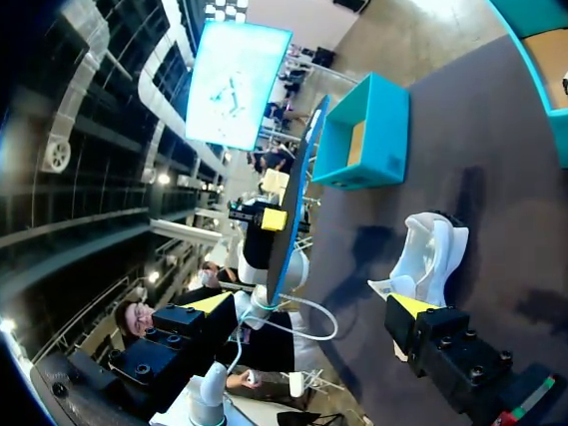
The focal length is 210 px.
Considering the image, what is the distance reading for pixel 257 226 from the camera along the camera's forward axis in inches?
13.55

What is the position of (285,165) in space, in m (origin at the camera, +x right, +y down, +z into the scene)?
(0.028, -0.933, 4.037)

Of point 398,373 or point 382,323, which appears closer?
point 398,373

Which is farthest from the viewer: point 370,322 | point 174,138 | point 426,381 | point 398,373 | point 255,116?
point 174,138

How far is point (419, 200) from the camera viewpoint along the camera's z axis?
41.1 centimetres

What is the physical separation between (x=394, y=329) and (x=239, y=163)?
6.673 m

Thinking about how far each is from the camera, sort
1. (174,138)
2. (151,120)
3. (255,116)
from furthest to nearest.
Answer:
(174,138), (151,120), (255,116)

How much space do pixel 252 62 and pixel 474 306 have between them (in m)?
1.682

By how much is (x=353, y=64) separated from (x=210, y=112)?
3169mm

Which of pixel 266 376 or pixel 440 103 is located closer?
pixel 440 103

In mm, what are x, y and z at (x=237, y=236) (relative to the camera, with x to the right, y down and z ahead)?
(-774, 385, 3382)

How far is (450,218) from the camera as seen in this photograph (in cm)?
29.1

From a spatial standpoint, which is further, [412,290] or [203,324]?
[412,290]

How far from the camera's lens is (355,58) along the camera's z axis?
304.6 cm

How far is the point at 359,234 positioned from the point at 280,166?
136.84 inches

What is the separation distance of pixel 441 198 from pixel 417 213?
0.075 m

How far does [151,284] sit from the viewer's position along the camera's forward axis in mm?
5334

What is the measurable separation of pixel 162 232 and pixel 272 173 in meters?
4.206

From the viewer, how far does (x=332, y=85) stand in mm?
3943

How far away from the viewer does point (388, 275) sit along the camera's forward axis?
0.464 m

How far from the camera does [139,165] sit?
4413mm

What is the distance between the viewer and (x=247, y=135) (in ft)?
5.356

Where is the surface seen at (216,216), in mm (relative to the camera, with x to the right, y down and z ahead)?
(-2280, 120, 6801)
